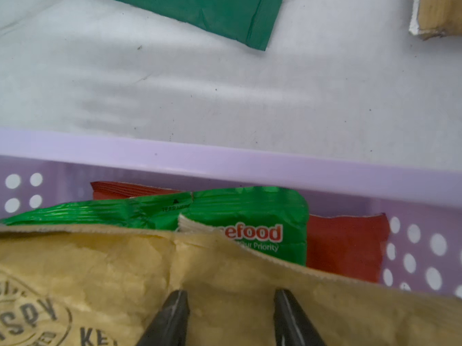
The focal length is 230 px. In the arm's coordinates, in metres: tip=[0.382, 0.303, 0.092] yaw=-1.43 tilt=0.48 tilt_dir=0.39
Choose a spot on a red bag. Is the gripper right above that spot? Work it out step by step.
Red bag: pixel (344, 247)
Going straight down, the gripper lands at: (244, 247)
Error right in the picture ≈ 0.061 m
Error up in the picture ≈ 0.010 m
Picture right, in the arm's axes = (cos(yaw), sin(yaw)) = (cos(-1.43), sin(-1.43)) = (0.140, -0.990)
Picture up, in the arm's axes = (-sin(yaw), cos(yaw)) = (0.990, 0.140)
Move = error right * picture right + error up * picture up = 0.061 * (0.140, -0.990) + 0.010 * (0.990, 0.140) = (0.018, -0.059) m
New position = tip + move = (0.382, 0.303) + (0.018, -0.059) = (0.400, 0.244) m
Length of the move = sqrt(0.018^2 + (-0.059)^2) = 0.062 m
Lined up (within 0.02 m)? 0.062 >= 0.02, so no
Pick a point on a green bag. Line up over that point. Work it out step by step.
Green bag: pixel (248, 211)
Going straight down, the gripper lands at: (244, 247)
Error right in the picture ≈ 0.006 m
Error up in the picture ≈ 0.033 m
Picture right, in the arm's axes = (cos(yaw), sin(yaw)) = (cos(-1.43), sin(-1.43)) = (0.140, -0.990)
Picture up, in the arm's axes = (-sin(yaw), cos(yaw)) = (0.990, 0.140)
Move = error right * picture right + error up * picture up = 0.006 * (0.140, -0.990) + 0.033 * (0.990, 0.140) = (0.034, -0.001) m
New position = tip + move = (0.382, 0.303) + (0.034, -0.001) = (0.416, 0.302) m
Length of the move = sqrt(0.034^2 + (-0.001)^2) = 0.034 m
Lined up before moving (within 0.02 m)? 0.034 >= 0.02, so no
